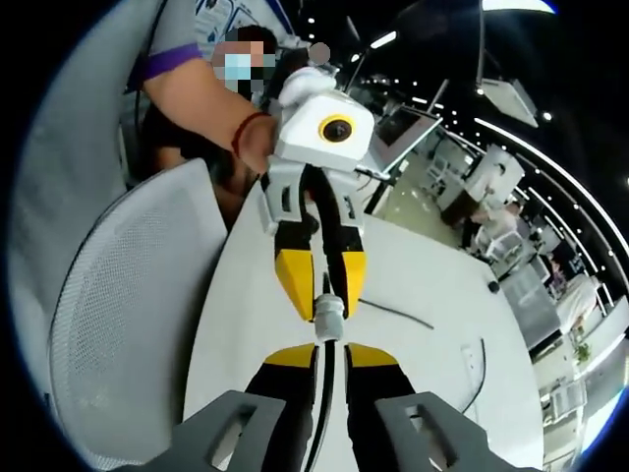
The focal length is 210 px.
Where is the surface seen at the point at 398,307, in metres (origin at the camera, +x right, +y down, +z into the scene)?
(0.165, 0.138, 0.428)

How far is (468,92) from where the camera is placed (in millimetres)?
2800

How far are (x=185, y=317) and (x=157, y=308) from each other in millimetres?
57

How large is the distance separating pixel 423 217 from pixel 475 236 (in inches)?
36.52

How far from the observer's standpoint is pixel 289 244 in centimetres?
13.8

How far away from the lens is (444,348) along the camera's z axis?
0.385 metres

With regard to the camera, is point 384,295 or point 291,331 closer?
point 291,331

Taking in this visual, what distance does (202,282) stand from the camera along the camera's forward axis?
31.2cm

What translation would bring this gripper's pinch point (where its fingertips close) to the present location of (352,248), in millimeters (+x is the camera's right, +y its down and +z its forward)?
(18, -59, 34)

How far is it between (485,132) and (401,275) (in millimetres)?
5401

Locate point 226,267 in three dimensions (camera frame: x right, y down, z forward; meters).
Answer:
(-0.170, 0.040, 0.336)

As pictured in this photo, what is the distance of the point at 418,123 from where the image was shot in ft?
1.685

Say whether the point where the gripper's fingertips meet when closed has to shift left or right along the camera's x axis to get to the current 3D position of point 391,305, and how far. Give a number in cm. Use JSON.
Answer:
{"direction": "right", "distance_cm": 14.3}

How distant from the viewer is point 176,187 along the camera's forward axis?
0.783 feet

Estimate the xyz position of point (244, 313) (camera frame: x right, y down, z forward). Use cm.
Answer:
(-12.3, 10.5, 29.3)

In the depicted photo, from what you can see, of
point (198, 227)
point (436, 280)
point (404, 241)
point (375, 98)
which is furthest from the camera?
point (375, 98)

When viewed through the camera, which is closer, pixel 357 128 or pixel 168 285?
pixel 357 128

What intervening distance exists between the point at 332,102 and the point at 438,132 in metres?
5.640

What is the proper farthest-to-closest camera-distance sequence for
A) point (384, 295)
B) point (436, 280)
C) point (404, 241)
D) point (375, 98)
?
1. point (375, 98)
2. point (404, 241)
3. point (436, 280)
4. point (384, 295)

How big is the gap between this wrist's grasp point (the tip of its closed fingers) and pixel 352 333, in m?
0.239

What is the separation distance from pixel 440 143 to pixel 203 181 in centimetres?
551.8

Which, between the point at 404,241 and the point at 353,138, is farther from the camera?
the point at 404,241

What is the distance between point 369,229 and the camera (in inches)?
23.72

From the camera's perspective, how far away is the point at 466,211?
293.7 cm

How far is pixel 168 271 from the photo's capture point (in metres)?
0.235

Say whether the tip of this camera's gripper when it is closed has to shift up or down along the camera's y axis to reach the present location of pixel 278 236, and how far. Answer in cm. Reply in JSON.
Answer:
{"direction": "up", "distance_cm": 6.7}

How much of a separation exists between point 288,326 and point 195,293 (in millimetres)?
164
